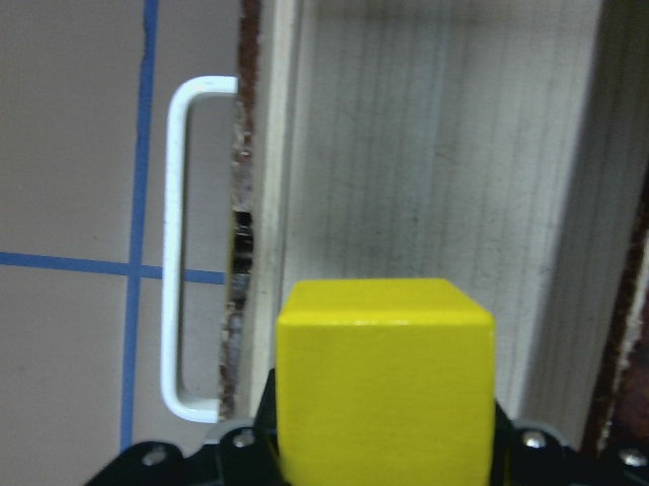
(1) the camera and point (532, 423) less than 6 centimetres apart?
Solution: Nope
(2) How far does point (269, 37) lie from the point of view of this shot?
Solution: Approximately 18.6 centimetres
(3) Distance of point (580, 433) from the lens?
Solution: Approximately 20.1 centimetres
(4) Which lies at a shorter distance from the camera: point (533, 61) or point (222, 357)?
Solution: Point (222, 357)
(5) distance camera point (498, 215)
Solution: Approximately 24.6 centimetres
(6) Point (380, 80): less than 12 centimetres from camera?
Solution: Nope
